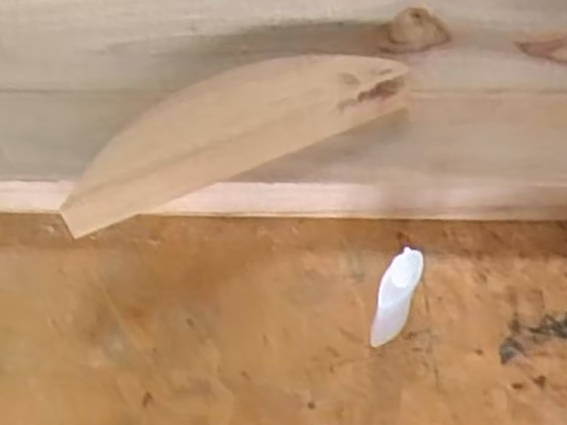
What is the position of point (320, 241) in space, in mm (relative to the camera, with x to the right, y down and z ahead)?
(28, 22, 610)

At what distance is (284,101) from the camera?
57.4 cm

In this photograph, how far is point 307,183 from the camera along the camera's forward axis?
1.926ft

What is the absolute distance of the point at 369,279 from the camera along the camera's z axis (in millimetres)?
586

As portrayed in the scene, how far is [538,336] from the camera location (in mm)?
557

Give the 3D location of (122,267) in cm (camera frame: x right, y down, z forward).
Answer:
(-12.1, 4.2, 60.6)

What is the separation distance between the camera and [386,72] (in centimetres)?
58.3

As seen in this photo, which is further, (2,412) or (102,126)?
(102,126)

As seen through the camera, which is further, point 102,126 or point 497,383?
point 102,126

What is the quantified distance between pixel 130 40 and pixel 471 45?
10.80 inches

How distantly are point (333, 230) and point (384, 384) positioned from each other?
0.418 ft

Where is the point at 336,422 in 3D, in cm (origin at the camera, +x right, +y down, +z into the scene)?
(3.5, 13.9, 53.2)

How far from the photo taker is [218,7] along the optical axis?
653mm

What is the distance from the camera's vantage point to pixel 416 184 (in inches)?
22.90

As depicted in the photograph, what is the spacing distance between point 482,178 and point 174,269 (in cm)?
23.5

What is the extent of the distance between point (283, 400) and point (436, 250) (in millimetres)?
158

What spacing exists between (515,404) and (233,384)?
189 mm

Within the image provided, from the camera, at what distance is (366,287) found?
583mm

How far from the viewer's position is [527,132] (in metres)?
0.597

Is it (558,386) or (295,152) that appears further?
(295,152)

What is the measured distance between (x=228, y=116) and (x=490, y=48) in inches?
8.60
